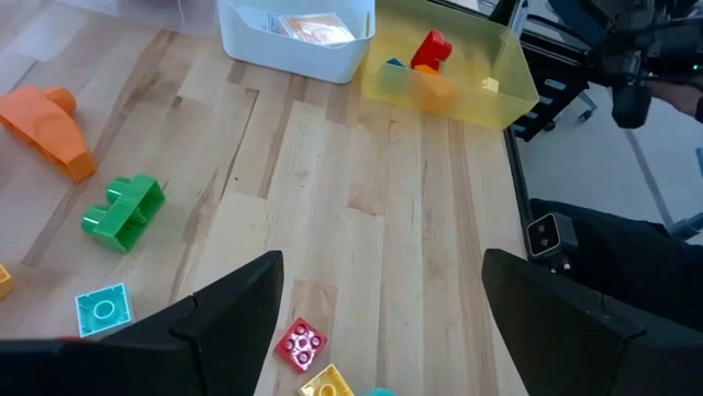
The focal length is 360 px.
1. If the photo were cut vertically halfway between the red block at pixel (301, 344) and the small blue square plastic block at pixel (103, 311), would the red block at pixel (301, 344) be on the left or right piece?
right
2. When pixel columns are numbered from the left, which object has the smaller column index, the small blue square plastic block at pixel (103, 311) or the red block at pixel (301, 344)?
the small blue square plastic block
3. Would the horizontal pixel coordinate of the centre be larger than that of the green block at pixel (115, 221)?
yes
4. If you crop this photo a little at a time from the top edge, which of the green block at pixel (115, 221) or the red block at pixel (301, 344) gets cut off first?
the green block
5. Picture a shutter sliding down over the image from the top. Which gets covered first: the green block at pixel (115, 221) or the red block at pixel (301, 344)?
the green block
